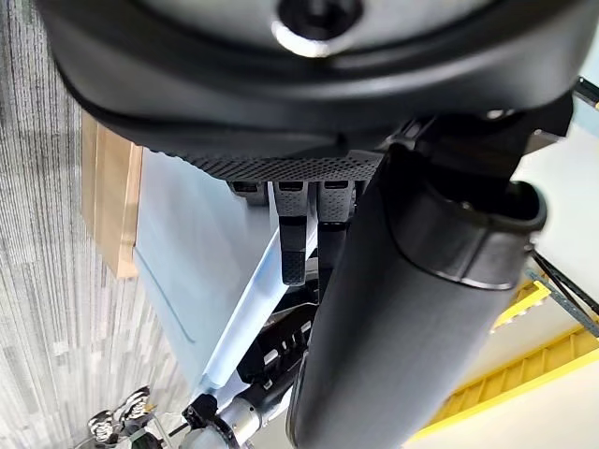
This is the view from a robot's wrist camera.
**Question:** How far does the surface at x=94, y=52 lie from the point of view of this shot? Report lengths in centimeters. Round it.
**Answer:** about 4 cm

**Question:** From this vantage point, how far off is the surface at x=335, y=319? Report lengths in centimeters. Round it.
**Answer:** about 7 cm

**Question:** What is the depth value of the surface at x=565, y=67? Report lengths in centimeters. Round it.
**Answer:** about 4 cm

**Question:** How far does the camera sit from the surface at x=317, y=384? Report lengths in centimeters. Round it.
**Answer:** about 8 cm

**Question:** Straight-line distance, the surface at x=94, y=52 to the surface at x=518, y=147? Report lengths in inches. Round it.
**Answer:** about 3 in

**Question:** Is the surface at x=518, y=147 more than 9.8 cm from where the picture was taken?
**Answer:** no

